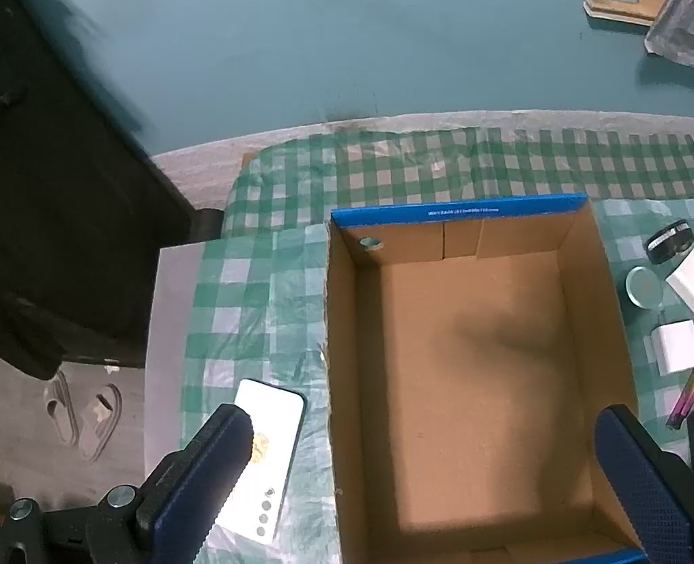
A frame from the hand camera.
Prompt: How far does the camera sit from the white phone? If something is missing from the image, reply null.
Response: 394 mm

